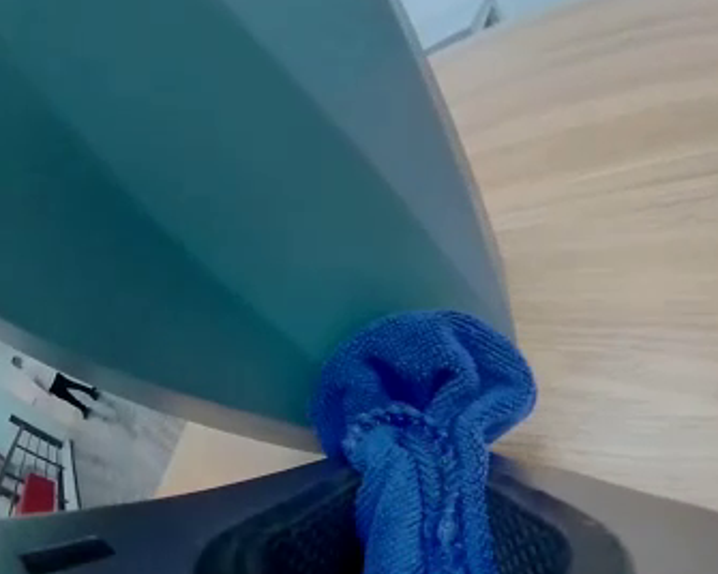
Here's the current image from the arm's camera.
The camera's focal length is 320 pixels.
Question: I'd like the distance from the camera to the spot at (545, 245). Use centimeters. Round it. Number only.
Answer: 16

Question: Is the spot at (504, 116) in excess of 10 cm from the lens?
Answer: Yes.

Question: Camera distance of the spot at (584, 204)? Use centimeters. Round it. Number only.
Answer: 16

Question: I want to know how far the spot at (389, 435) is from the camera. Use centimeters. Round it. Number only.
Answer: 9

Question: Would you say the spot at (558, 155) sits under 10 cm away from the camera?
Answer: No.

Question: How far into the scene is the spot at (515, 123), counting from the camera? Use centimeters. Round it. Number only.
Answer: 26

